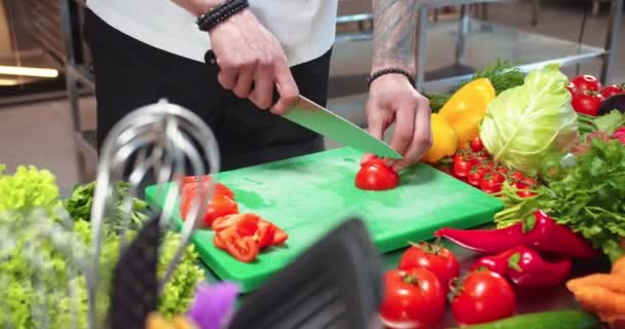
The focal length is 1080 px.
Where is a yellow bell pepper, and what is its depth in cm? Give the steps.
Location: (468, 108)
Opposite edges: (458, 146), (484, 78)
Span in pixels = √((484 - 458)² + (146 - 78)²) = 73 px
Physical span ≈ 11.1 cm
Depth = focal length · physical span / span in pixels = 1080 · 11.1 / 73 = 164.2 cm
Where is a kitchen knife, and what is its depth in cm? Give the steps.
Location: (330, 124)
Opposite edges: (205, 59), (402, 157)
Span in pixels = √((402 - 205)² + (157 - 59)²) = 220 px
Physical span ≈ 29.0 cm
Depth = focal length · physical span / span in pixels = 1080 · 29.0 / 220 = 142.4 cm
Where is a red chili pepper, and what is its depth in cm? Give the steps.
Location: (516, 235)
Opposite edges: (434, 233), (590, 246)
Span in pixels = √((590 - 434)² + (246 - 233)²) = 157 px
Physical span ≈ 18.8 cm
Depth = focal length · physical span / span in pixels = 1080 · 18.8 / 157 = 129.3 cm
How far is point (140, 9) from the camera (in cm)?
159.1
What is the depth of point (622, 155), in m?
1.303
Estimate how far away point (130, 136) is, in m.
0.870
